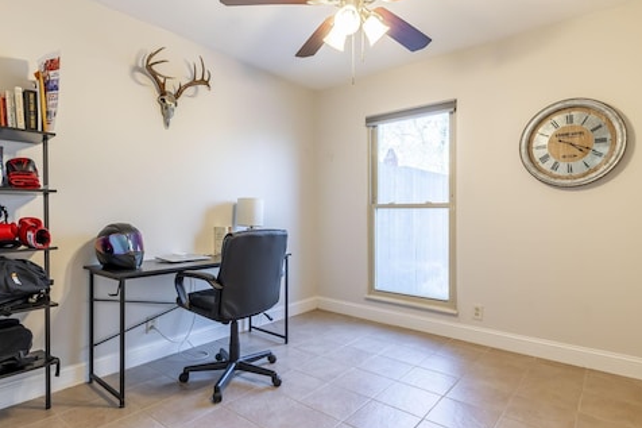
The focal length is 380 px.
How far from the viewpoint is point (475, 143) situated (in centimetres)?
324

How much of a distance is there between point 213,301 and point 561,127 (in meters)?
2.69

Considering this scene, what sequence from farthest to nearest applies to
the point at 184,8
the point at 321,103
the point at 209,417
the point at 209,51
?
1. the point at 321,103
2. the point at 209,51
3. the point at 184,8
4. the point at 209,417

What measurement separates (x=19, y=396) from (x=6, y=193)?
116cm

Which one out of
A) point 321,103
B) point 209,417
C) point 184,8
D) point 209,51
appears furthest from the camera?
point 321,103

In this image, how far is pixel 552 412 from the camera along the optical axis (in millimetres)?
2103

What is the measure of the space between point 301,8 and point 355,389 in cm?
247

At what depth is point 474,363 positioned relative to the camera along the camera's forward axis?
277cm

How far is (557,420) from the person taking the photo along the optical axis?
202 centimetres

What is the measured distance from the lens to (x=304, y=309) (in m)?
4.07

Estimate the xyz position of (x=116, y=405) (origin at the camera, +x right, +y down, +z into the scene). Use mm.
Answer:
(-1167, 1094, 2055)

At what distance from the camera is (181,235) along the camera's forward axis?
293 cm

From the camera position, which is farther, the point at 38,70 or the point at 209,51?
the point at 209,51

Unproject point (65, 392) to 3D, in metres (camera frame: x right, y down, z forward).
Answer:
(-1.57, 1.09, 2.20)

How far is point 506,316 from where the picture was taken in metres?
3.08

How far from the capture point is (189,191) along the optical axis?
118 inches

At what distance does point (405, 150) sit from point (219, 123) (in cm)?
174

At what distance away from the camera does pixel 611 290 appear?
105 inches

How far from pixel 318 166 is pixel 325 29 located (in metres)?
2.12

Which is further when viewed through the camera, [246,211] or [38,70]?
[246,211]

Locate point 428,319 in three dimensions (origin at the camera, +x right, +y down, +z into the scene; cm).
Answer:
(97, 96, 347)

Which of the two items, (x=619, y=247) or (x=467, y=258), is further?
(x=467, y=258)

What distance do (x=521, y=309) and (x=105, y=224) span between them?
10.2 ft
